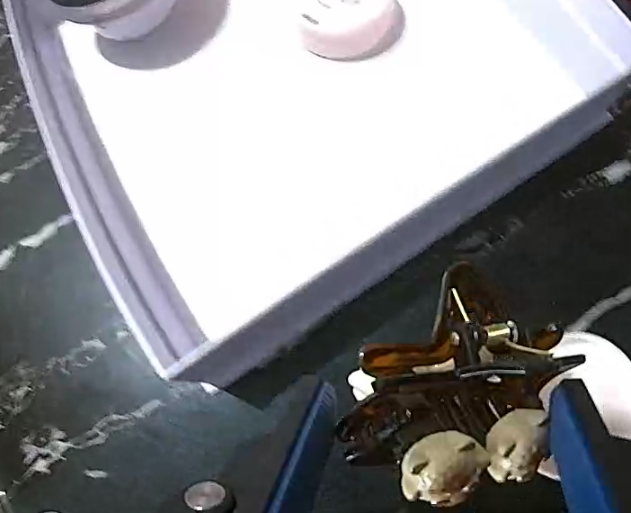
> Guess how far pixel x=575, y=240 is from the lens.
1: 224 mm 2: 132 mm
1
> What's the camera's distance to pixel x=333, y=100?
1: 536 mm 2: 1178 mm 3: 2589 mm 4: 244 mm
4
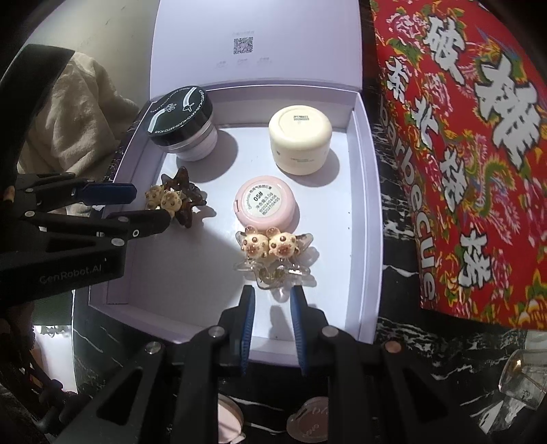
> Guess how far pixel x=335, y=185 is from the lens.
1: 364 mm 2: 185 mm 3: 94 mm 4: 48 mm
2
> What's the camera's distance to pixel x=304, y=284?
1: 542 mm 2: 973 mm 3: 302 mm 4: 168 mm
4
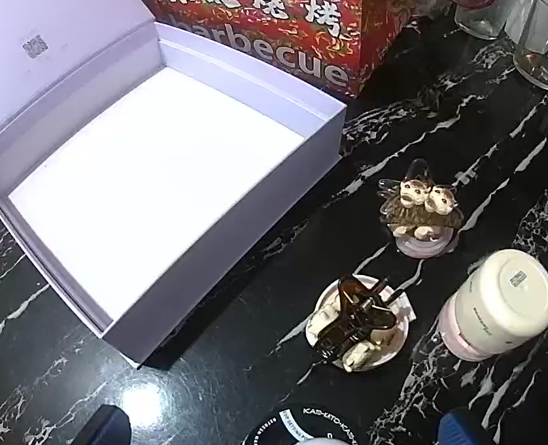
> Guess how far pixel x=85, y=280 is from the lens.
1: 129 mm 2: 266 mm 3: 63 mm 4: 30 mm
2
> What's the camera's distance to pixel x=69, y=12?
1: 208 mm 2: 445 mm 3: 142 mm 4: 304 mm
4
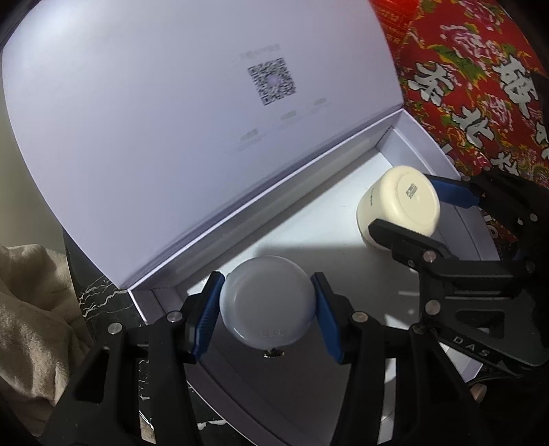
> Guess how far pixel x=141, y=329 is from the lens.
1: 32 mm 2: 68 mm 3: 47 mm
2
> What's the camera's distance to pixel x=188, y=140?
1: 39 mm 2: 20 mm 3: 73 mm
3
